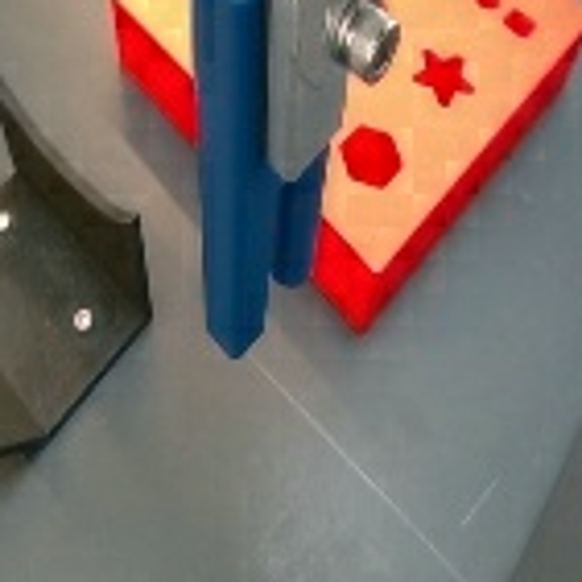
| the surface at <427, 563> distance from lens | 33 cm. |
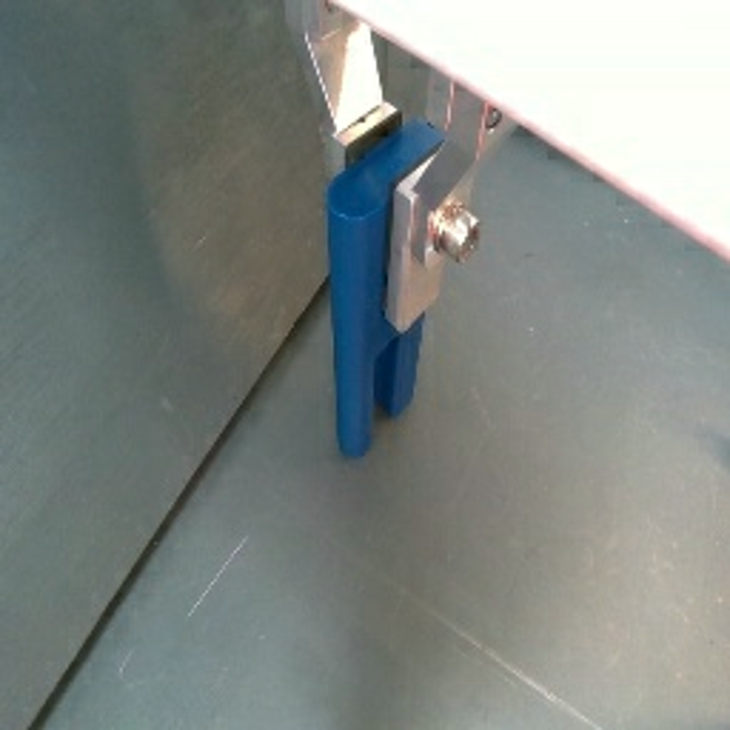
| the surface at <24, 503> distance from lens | 15 cm. |
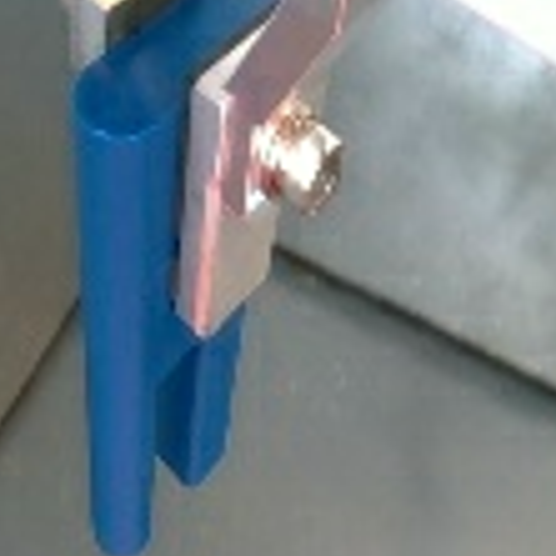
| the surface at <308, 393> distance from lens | 39 cm. |
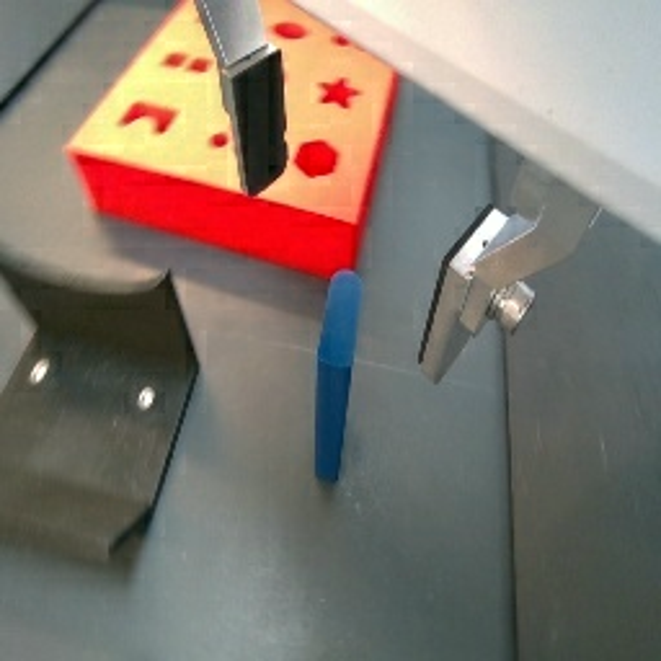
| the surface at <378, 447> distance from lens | 26 cm. |
